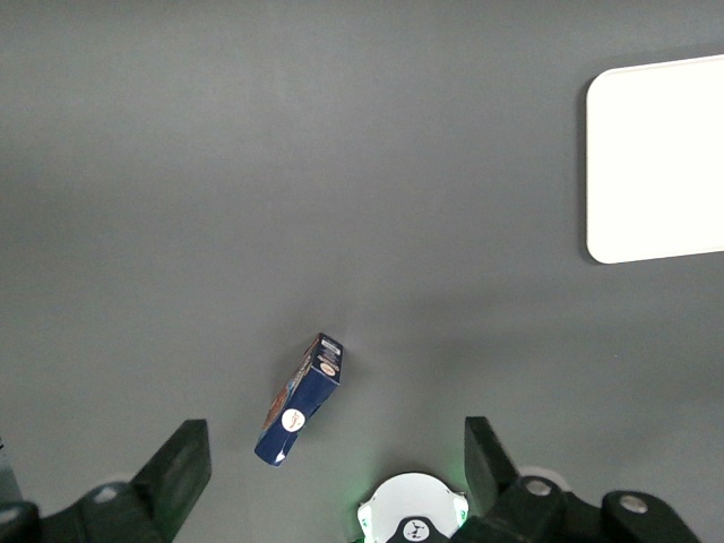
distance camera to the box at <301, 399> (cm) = 56.7
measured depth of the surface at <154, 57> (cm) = 57.7
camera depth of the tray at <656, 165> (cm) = 60.9
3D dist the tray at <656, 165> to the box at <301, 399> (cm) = 58.4
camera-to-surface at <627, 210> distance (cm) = 62.5
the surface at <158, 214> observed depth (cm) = 63.3
